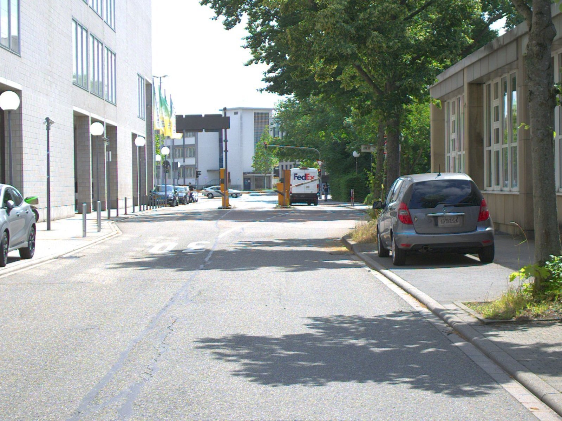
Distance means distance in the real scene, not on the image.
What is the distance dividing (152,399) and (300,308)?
604 centimetres

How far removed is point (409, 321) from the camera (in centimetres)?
1311

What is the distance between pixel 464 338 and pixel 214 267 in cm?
1022

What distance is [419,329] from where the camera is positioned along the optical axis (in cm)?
1229

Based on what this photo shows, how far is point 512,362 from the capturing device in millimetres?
9997

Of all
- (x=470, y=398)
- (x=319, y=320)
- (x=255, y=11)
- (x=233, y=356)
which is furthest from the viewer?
(x=255, y=11)

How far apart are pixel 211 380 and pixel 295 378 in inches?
27.7

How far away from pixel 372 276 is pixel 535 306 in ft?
22.4

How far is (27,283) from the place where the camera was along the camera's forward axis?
731 inches

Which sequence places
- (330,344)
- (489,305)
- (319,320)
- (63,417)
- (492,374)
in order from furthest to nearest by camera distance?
(489,305) → (319,320) → (330,344) → (492,374) → (63,417)

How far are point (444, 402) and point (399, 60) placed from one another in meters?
18.2

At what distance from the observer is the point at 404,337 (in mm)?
11733

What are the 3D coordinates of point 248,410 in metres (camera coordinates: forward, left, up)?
(7.97, 0.21, -1.32)

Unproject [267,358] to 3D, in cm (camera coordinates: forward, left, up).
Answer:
(1033, 12, -126)

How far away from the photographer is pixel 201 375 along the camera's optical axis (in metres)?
9.44

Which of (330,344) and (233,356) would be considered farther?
(330,344)

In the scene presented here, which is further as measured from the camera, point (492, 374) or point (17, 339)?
point (17, 339)

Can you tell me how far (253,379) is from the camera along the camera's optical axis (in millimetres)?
9296

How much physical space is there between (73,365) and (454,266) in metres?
11.6

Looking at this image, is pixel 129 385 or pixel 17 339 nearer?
pixel 129 385

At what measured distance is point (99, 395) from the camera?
860cm

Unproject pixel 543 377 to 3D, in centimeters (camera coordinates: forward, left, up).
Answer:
(920, -200, -127)

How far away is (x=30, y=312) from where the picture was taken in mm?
14250
